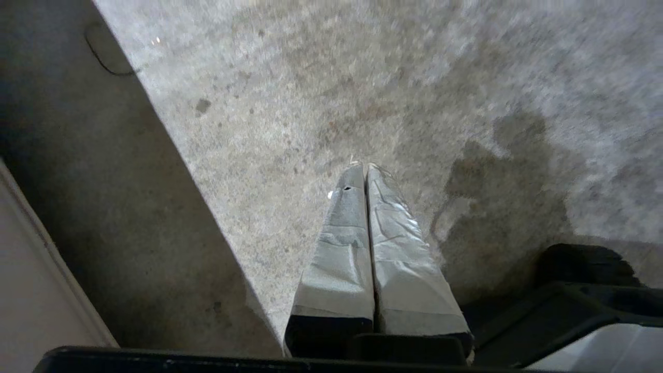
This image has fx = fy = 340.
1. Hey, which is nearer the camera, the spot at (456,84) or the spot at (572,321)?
the spot at (572,321)
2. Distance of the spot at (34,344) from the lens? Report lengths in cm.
34.1 centimetres
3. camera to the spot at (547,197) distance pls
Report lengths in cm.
50.9 centimetres
